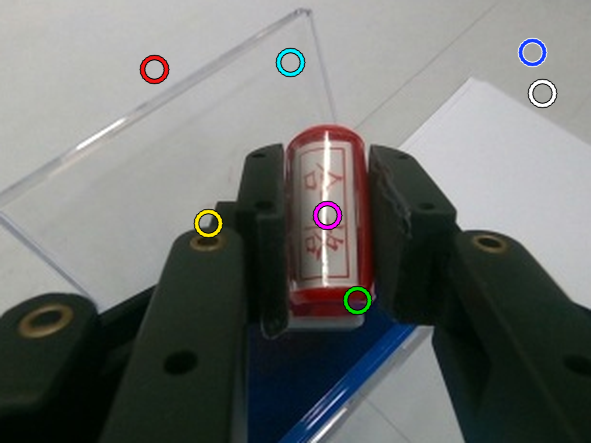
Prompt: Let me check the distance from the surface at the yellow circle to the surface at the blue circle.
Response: 0.246 m

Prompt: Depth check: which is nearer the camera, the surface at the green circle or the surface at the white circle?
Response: The surface at the green circle

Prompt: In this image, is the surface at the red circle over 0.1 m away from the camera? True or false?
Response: True

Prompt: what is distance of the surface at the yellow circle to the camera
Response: 0.227 m

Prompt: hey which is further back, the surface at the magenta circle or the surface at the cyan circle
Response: The surface at the cyan circle

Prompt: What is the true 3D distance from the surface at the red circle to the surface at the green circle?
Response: 0.239 m

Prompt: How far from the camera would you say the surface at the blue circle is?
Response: 0.281 m

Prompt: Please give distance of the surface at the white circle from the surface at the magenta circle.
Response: 0.235 m

